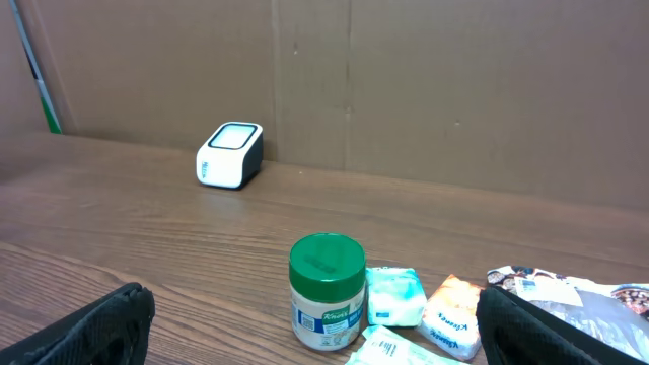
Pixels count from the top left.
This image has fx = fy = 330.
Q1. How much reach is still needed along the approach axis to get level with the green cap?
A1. approx. 153 mm

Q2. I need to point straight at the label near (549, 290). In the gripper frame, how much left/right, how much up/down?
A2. right 209 mm, down 145 mm

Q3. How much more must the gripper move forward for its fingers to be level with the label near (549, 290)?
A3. approx. 161 mm

